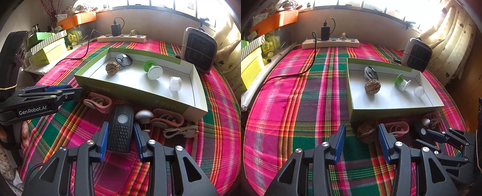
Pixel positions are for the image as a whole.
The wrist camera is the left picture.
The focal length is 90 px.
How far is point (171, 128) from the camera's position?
10.8 centimetres

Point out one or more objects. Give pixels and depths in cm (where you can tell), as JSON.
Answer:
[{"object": "clear cap", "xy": [174, 83]}, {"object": "green-and-white spool", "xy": [153, 69], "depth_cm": 16.2}, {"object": "cable", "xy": [181, 131]}, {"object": "green box", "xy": [129, 90], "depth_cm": 12.9}, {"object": "black disc", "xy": [124, 59], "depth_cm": 21.2}, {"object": "mushroom-shaped knob", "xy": [144, 116], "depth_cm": 11.2}]

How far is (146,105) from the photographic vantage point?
0.138 metres

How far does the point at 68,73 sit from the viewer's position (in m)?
0.240

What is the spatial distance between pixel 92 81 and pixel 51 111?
0.089 meters

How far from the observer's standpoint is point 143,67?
214 millimetres

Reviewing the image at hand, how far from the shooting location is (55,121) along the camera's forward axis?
0.141 meters

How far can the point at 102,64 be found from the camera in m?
0.237

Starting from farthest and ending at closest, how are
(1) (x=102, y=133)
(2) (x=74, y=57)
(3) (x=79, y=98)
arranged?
(2) (x=74, y=57)
(3) (x=79, y=98)
(1) (x=102, y=133)

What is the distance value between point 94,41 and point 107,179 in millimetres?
591

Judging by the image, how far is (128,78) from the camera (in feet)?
0.626

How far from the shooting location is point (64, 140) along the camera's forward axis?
0.390ft

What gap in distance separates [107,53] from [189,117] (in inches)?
9.79

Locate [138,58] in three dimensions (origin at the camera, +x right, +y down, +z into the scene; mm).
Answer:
(49, -115, 227)

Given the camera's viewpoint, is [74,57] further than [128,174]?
Yes

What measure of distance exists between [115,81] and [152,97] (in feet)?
0.308

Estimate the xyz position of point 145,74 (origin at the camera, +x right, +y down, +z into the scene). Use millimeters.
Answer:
(56, -60, 196)

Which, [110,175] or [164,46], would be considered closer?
[110,175]
